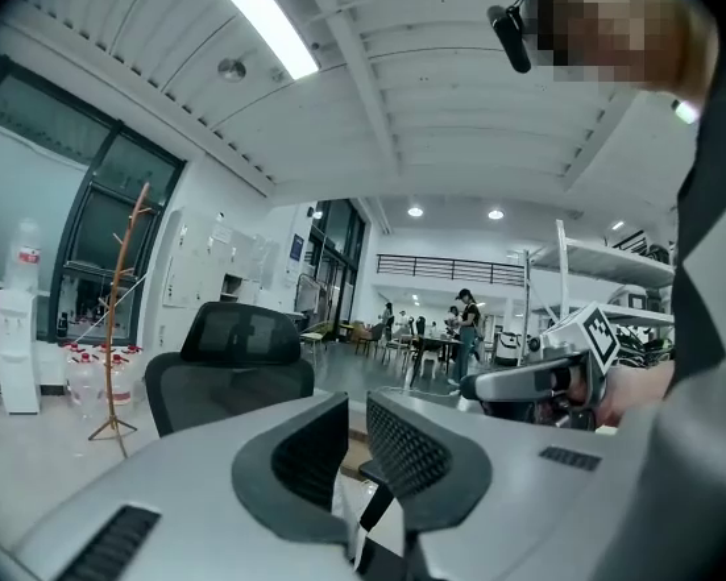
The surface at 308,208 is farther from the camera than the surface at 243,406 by 2.99 m.
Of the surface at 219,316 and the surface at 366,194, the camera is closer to the surface at 219,316.
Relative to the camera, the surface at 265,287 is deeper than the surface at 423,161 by 0.49 m.
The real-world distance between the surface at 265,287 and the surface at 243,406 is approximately 2.03 m.
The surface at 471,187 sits 1.75 m from the camera.
